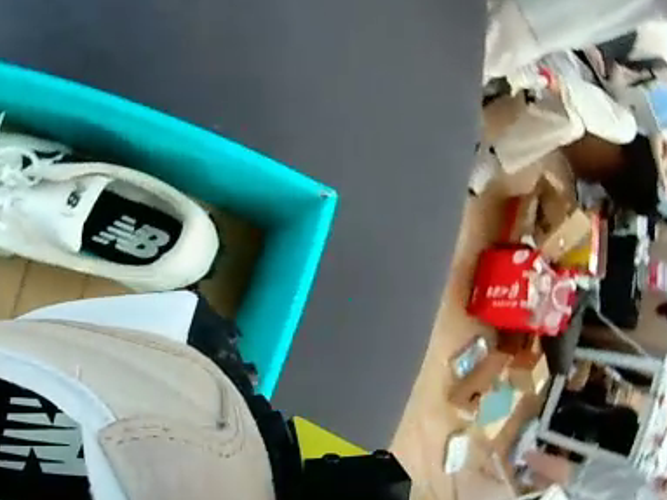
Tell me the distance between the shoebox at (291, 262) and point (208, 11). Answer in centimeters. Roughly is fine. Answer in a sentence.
The segment joining the shoebox at (291, 262) and point (208, 11) has a length of 32 cm.
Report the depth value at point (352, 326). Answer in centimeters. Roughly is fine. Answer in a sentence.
The z-distance from the camera to point (352, 326) is 40 cm.
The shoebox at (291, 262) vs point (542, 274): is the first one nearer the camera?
yes
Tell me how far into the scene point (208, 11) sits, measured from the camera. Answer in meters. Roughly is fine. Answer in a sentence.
From the lens, point (208, 11) is about 0.35 m away.
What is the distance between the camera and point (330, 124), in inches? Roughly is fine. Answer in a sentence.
The camera sees point (330, 124) at a depth of 16 in.
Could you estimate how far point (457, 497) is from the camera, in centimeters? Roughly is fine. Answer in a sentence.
Point (457, 497) lies at roughly 147 cm from the camera.
